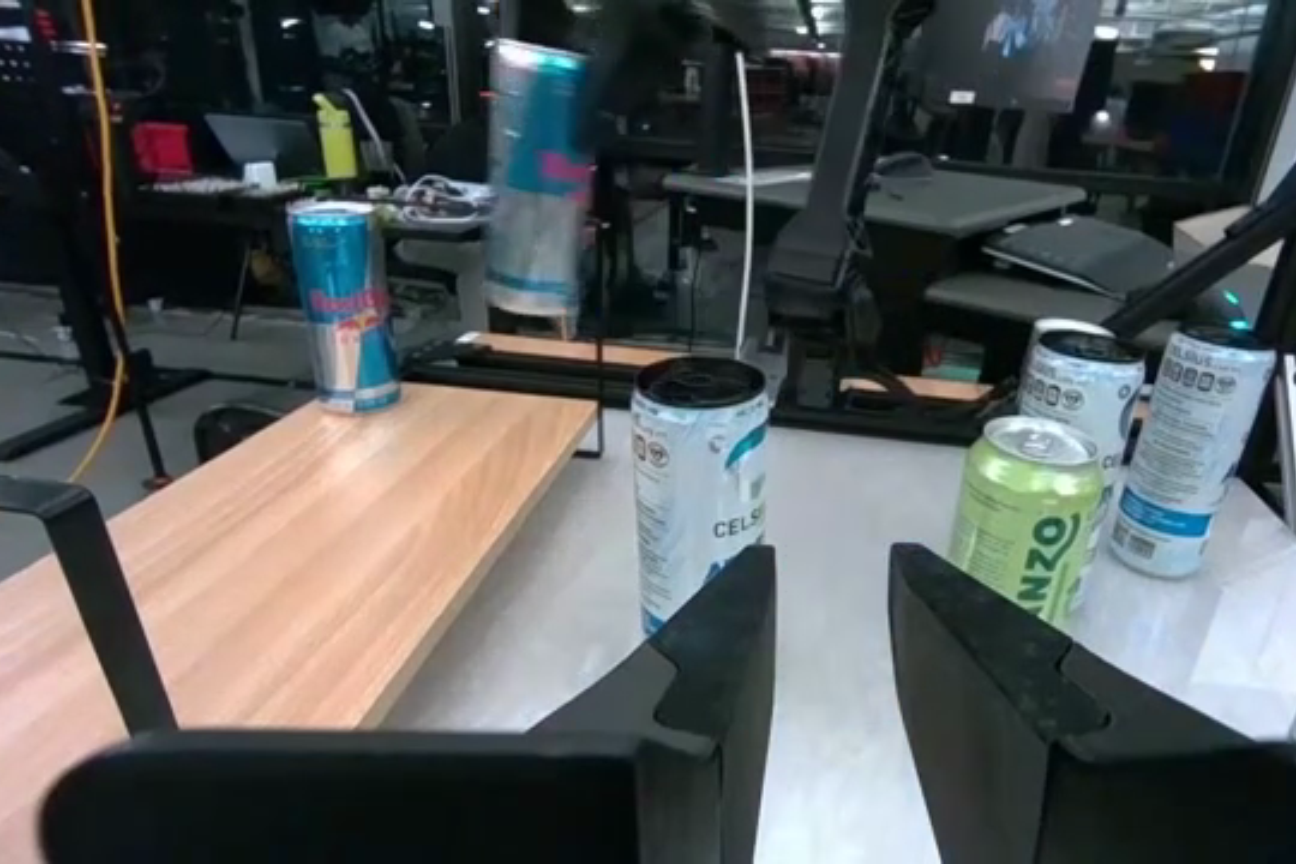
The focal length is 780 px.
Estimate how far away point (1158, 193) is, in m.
3.213
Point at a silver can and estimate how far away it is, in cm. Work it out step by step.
Location: (1215, 370)
Opposite edges: (1152, 575), (1228, 330)
Apparent span = √((1228 − 1152)² + (575 − 330)²) = 257 px
Real span ≈ 15.7 cm
Depth = focal length × real span / apparent span = 780 × 15.7 / 257 = 47.6 cm
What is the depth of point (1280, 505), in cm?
60.6
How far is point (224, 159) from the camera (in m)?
2.238
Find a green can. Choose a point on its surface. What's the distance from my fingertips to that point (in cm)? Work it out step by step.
Where the fingertips would meet: pixel (827, 575), depth ≈ 11.0 cm
Green can: pixel (1033, 481), depth ≈ 35.1 cm
Ahead = object depth − fingertip depth = 35.1 − 11.0 = 24.1 cm
Right of the fingertips ≈ 11.6 cm
Down from the fingertips ≈ 0.0 cm
Straight-line distance = √(ahead² + right² + down²) = √(24.1² + 11.6² + 0.0²) = 26.7 cm
